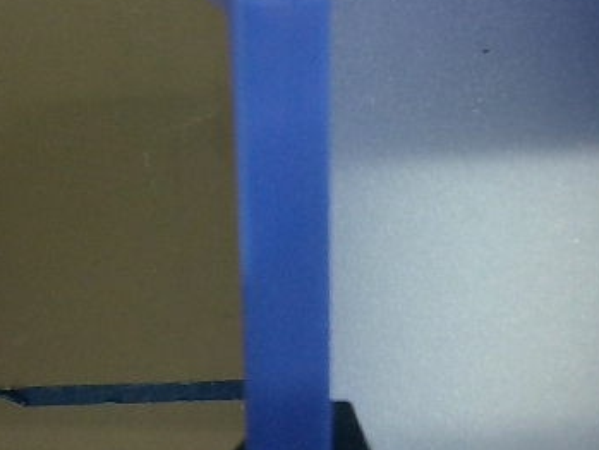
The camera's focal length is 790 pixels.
how far apart the surface at 187,6 and the surface at 18,24
Answer in centimeters. Reply in plain English. Answer: Roughly 7.1 centimeters.
how far apart the surface at 4,428 and the surface at 33,47
Answer in centimeters. Reply in plain English. Answer: Roughly 17.7 centimeters.
how far apart the surface at 187,155 and the surface at 98,21
Answer in centimeters. Reply in plain English. Answer: Roughly 6.7 centimeters.
I'd like the distance from the camera to the surface at 187,155. Answer in centimeters. Reply in plain English. Answer: Somewhere near 33.4 centimeters.
What is the depth separation between the surface at 98,21 and the surface at 4,428, the farther of the two, in centimeters? Reply in plain English. Answer: About 5.2 centimeters further away.
How much distance separates the camera from the surface at 18,24, in centimeters? Reply in plain English. Answer: Roughly 31.4 centimeters.
What is the depth value of the surface at 33,47, in centimeters? Reply in plain English. Answer: The camera is 31.7 centimeters from the surface at 33,47.
